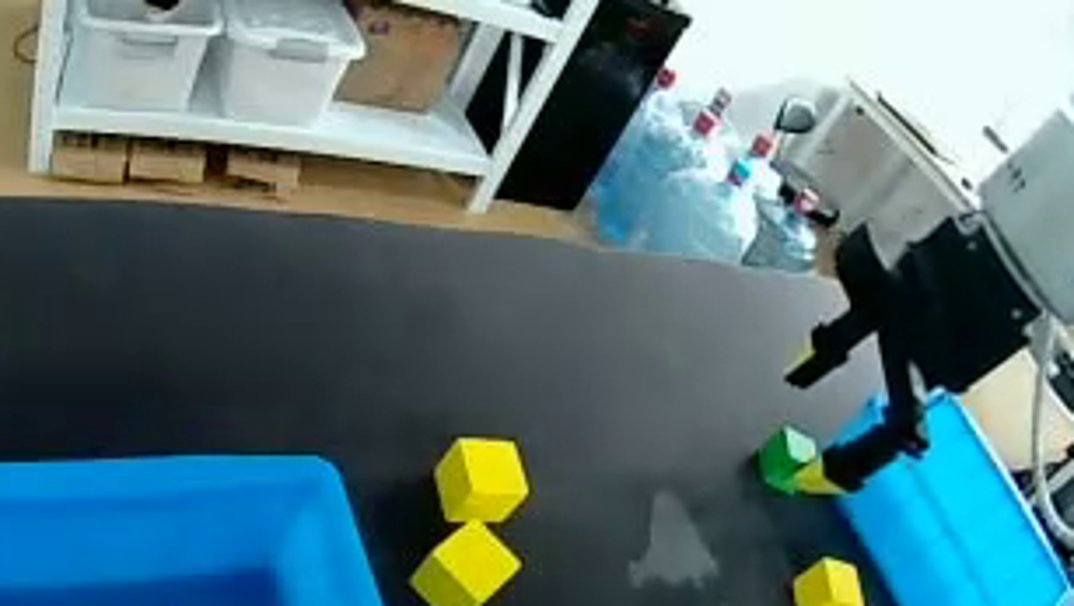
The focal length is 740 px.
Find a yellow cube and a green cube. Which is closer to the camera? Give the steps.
Yellow cube: pixel (467, 562), depth ~ 30.0 cm
Green cube: pixel (788, 453), depth ~ 44.8 cm
Comparison: 30.0 < 44.8
Answer: yellow cube
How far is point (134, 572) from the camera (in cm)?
25.8
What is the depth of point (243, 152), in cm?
160.3
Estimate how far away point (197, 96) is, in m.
1.478
